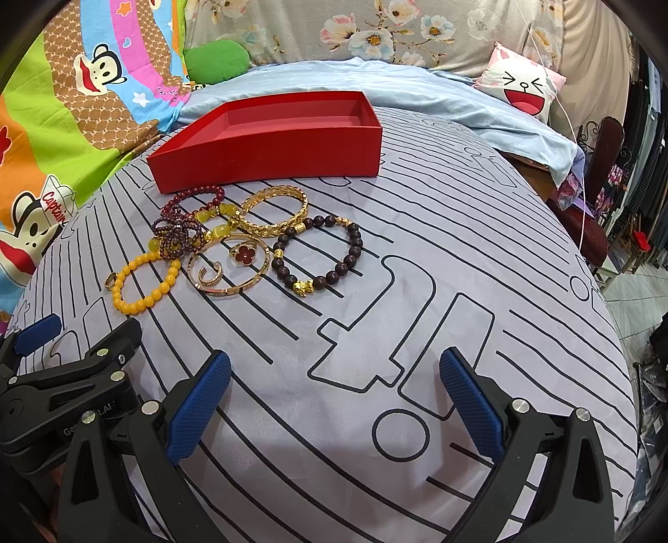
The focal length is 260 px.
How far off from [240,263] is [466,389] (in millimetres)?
150

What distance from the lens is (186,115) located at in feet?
1.602

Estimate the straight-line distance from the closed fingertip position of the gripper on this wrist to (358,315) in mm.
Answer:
23

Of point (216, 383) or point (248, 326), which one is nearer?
point (216, 383)

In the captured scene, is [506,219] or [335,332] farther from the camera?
[506,219]

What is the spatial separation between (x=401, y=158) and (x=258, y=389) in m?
0.266

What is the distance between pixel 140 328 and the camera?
127 millimetres

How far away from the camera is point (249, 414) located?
0.104m

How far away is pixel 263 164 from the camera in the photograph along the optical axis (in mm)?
216

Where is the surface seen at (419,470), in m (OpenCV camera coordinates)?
(0.036, 0.082, 0.085)

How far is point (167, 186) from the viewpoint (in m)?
0.225

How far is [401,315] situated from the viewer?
13.8 centimetres

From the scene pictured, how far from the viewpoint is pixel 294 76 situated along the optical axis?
64.9 centimetres

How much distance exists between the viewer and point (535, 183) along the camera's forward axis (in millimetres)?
552

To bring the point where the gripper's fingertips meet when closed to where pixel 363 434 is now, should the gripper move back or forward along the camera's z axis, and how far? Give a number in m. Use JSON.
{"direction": "back", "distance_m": 0.031}

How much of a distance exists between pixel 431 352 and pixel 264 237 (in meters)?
0.135

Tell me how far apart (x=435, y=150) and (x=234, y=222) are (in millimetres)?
257

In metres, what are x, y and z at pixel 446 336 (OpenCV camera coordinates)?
(0.059, 0.030, 0.128)

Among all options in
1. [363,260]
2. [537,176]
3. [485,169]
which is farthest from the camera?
[537,176]

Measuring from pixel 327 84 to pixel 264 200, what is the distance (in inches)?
19.76

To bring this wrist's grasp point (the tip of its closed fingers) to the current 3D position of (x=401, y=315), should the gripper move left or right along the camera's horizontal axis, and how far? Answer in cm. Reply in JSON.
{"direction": "right", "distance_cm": 3.5}

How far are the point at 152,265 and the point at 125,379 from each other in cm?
12.3

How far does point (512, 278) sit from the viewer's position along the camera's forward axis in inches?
5.99

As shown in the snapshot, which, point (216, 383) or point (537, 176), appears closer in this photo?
point (216, 383)

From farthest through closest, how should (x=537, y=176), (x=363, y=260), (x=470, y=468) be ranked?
(x=537, y=176)
(x=363, y=260)
(x=470, y=468)

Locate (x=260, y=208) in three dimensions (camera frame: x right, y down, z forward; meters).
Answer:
(-0.064, -0.062, 0.207)

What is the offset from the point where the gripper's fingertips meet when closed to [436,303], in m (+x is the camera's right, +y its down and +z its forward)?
(0.058, -0.023, 0.012)
